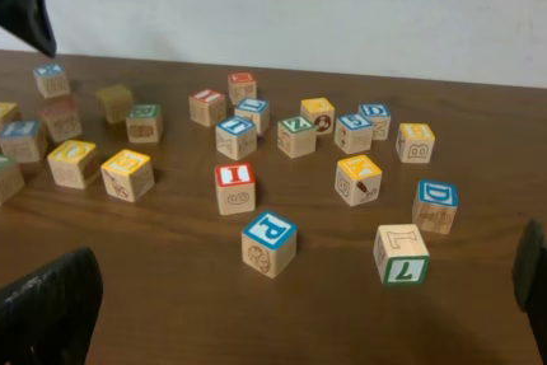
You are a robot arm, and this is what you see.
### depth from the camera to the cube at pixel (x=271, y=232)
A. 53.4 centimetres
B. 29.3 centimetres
B

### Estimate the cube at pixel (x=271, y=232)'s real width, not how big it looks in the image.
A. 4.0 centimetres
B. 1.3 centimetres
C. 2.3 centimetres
A

